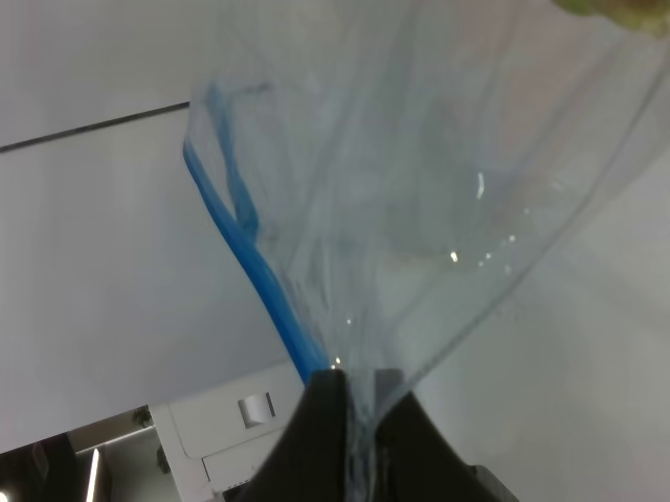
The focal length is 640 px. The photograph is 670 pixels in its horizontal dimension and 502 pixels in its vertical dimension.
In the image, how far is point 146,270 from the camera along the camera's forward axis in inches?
27.55

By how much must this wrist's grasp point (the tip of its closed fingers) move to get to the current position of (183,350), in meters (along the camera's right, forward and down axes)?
(-0.184, 0.635, 0.087)

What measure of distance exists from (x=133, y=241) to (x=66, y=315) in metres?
0.113

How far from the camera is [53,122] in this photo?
59.6 centimetres

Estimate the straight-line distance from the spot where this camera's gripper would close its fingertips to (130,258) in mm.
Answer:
612

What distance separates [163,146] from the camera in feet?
2.102

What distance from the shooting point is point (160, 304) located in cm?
72.2

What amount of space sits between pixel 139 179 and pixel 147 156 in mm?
26

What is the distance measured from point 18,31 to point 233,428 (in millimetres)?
1331

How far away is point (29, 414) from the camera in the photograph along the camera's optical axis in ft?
2.426

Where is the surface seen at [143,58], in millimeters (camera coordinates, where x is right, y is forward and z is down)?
(-175, 581, -175)

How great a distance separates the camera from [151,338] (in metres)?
0.737

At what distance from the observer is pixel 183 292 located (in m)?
0.722

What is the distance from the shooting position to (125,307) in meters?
0.713

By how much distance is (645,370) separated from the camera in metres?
0.256

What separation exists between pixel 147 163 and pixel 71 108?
3.40 inches

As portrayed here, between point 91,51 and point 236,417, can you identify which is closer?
point 91,51

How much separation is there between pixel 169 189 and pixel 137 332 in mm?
177

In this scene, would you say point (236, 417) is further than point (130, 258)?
Yes

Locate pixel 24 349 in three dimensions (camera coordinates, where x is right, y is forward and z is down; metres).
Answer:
(-0.341, 0.703, 0.107)

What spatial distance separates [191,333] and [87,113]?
27.6cm

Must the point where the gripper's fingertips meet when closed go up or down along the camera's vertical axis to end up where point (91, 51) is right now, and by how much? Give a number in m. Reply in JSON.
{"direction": "up", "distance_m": 0.208}

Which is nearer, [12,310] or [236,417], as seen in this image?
[12,310]

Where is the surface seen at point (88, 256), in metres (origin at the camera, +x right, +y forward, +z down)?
(-0.262, 0.676, 0.005)
